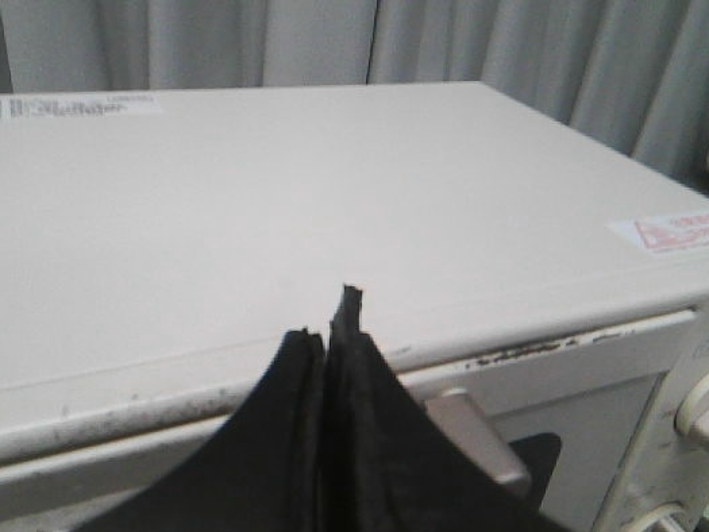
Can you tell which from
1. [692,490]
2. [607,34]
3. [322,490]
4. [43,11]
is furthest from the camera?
[607,34]

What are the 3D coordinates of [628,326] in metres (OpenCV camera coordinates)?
(0.077, 0.017, 0.191)

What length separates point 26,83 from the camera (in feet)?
1.437

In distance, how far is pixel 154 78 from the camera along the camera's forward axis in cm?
48.0

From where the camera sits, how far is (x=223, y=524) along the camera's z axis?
0.061 metres

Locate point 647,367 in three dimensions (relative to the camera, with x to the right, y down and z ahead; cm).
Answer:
(8.8, 3.0, 20.5)

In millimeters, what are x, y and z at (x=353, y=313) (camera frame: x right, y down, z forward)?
(0, 9, 125)

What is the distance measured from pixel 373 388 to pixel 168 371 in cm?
6.3

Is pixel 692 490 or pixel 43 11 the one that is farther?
pixel 43 11

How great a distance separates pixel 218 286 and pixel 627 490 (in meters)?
0.170

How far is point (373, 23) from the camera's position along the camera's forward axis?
1.825 ft

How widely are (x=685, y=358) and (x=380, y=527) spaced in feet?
0.582

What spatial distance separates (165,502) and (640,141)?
82.6 cm

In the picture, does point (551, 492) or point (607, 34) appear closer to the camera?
point (551, 492)

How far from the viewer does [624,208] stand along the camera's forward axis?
0.243 metres

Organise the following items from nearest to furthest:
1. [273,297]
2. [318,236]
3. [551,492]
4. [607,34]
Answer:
[273,297] → [318,236] → [551,492] → [607,34]

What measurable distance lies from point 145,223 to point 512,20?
0.503 m

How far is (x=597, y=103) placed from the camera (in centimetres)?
71.8

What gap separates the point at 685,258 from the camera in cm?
21.3

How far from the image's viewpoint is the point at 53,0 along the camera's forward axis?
41.9 cm

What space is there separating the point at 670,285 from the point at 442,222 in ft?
0.228

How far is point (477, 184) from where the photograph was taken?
0.251m
